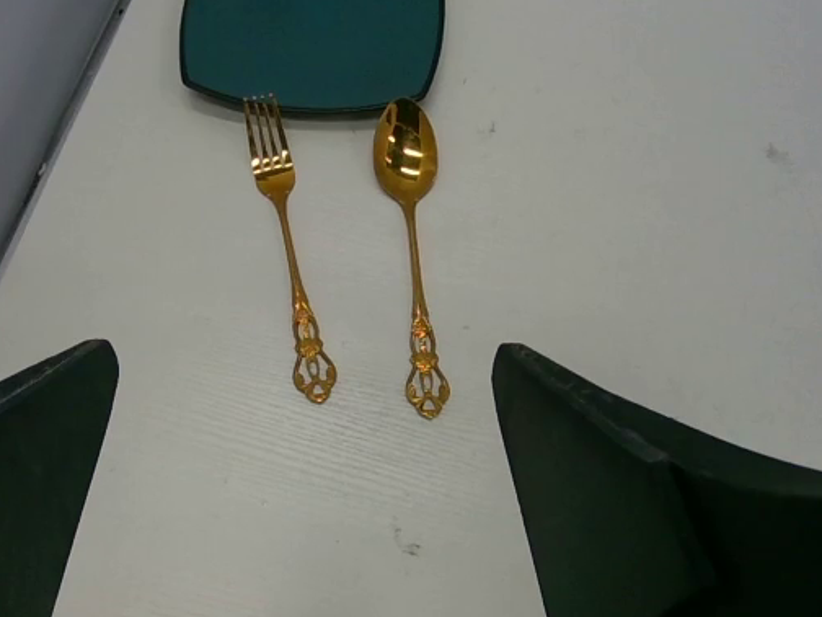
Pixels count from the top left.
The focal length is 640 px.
Gripper pointing at the dark teal plate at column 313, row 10 with under 4.7 cm of offset from its axis? Answer: nope
Suppose you drive the end effector forward by 5.3 cm. Would you still come up short of the gold fork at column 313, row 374? Answer: yep
The gold spoon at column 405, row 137 closer than 40 cm to the fingertips? Answer: yep
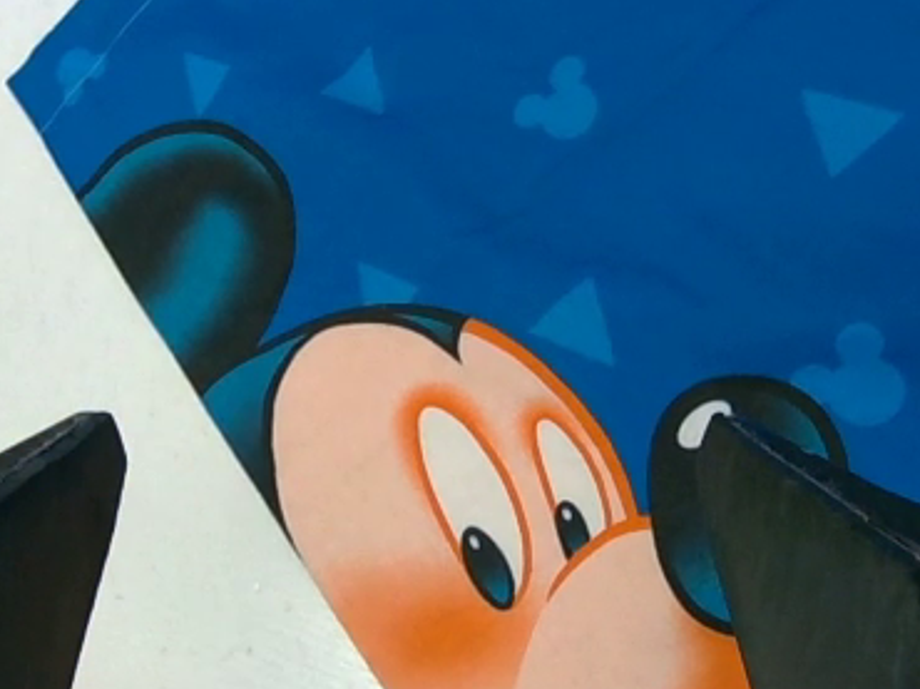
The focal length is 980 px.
Suppose you drive the end effector forward by 17 cm. Would you still come up short of the blue Mickey Mouse placemat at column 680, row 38? Answer: yep
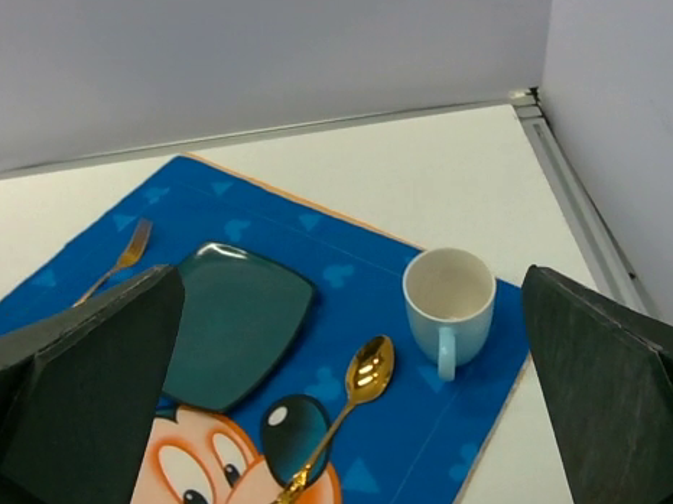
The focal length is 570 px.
Suppose you drive the end effector forward by 19 cm. Would you still come up short of the placemat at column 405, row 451? Answer: nope
